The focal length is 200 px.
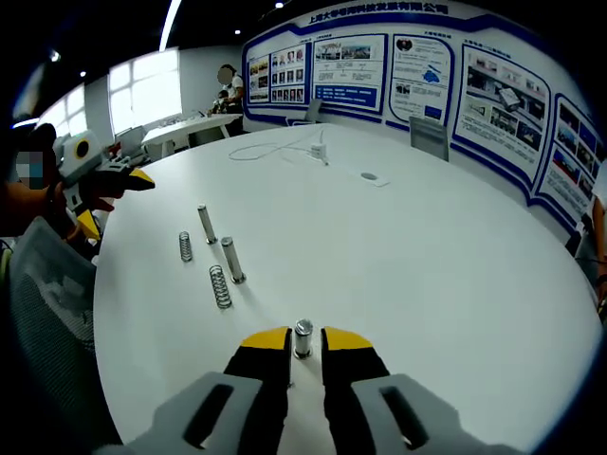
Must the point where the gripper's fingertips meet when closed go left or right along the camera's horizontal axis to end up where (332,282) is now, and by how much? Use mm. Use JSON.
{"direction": "right", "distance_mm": 24}

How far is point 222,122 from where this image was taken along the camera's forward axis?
5.962 feet

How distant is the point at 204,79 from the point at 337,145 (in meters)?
4.42

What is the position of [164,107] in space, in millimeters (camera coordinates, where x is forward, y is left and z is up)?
(2681, 2916, 2600)

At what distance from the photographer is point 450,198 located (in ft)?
1.32

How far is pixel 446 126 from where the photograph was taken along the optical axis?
1361 mm

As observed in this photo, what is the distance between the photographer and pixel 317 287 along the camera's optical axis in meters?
0.21

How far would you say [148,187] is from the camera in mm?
200

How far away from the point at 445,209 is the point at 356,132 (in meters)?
0.76

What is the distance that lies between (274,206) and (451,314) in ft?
1.00

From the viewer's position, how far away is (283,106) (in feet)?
9.70

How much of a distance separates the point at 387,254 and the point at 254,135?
2.684 feet

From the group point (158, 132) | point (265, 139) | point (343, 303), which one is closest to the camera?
point (343, 303)

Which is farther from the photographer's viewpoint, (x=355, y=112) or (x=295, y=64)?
(x=295, y=64)

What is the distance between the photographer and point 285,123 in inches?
123.06

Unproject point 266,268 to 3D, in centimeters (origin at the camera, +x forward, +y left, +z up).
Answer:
(22.8, 4.8, -4.0)

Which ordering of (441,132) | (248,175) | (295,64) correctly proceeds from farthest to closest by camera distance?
(295,64) → (441,132) → (248,175)

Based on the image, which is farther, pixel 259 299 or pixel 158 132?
pixel 158 132

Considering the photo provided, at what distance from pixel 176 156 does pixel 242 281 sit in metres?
0.70

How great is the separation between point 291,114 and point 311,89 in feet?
2.12

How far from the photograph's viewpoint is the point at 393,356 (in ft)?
0.48

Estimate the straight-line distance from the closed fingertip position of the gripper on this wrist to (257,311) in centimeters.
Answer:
8.0

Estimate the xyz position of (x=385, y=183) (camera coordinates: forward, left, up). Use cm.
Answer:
(42.9, -18.1, 11.9)

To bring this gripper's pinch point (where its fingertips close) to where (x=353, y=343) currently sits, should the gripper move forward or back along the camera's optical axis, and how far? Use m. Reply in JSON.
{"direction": "back", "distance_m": 0.043}

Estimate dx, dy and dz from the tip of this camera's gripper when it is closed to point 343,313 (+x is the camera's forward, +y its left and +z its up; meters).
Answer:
(0.059, -0.032, -0.016)

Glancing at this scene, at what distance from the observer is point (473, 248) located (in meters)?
0.26
